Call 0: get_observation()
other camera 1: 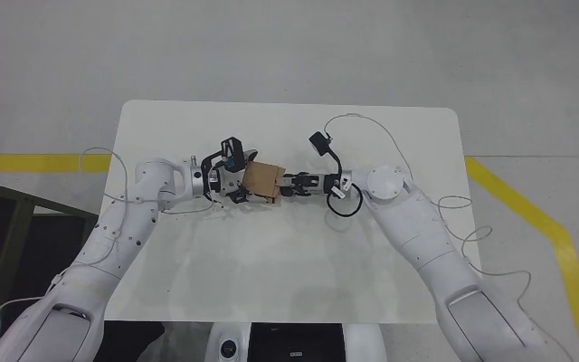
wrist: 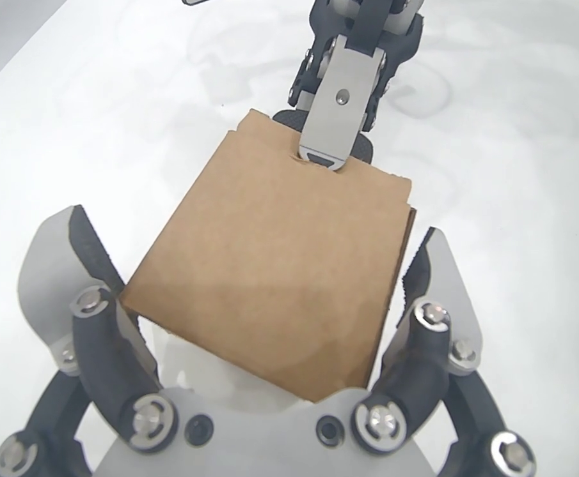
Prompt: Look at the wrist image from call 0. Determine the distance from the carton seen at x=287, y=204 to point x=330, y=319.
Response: From the carton seen at x=287, y=204 to point x=330, y=319 it is 4.4 cm.

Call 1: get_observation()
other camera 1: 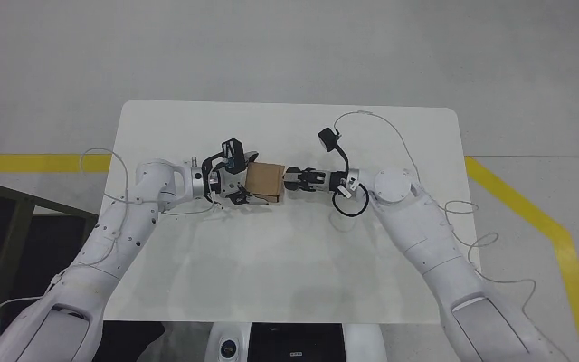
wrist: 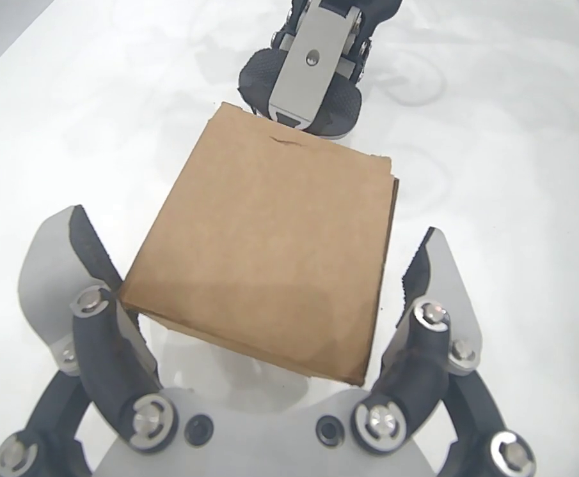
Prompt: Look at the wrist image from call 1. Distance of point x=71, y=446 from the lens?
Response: The distance from the camera to point x=71, y=446 is 6.8 cm.

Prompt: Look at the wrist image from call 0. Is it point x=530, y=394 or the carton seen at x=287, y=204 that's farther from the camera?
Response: Of the pair point x=530, y=394 and the carton seen at x=287, y=204, the one farther out is point x=530, y=394.

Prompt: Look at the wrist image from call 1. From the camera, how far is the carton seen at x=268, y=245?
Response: The photo places the carton seen at x=268, y=245 at a depth of 10.7 cm.

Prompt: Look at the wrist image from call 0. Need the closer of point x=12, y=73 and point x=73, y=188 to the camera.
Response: When point x=12, y=73 and point x=73, y=188 are compared by distance to the camera, the closer is point x=73, y=188.

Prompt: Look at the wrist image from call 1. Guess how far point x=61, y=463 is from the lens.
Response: Measured from the camera, point x=61, y=463 is 6.2 cm away.

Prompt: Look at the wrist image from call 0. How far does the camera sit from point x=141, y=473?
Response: In camera coordinates, point x=141, y=473 has a depth of 5.3 cm.

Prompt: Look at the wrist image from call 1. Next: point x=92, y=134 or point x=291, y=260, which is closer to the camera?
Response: Comparing point x=92, y=134 and point x=291, y=260, the smaller distance from the camera belongs to point x=291, y=260.

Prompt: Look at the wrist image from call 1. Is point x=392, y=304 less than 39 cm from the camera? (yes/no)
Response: Yes.

